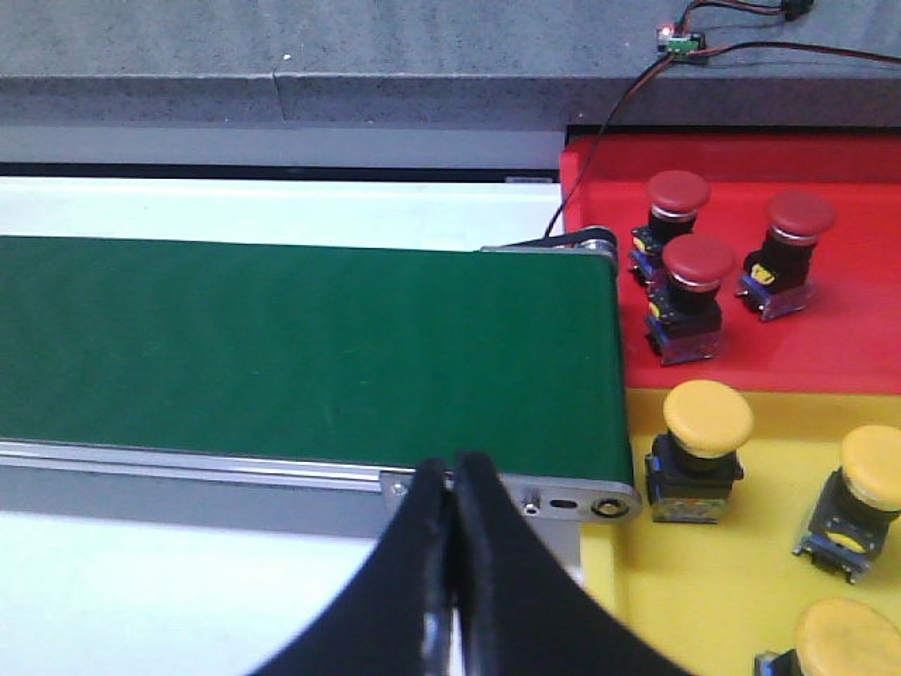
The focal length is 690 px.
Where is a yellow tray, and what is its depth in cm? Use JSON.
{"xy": [714, 595], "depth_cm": 32.6}
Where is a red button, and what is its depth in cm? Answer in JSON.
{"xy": [677, 190], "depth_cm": 42.1}
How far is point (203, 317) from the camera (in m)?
0.376
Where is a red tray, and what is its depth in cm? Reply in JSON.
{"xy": [839, 345], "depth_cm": 42.7}
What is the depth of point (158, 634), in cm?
33.0
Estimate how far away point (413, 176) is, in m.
0.581
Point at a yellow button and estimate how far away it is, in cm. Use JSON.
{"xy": [708, 416], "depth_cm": 30.4}
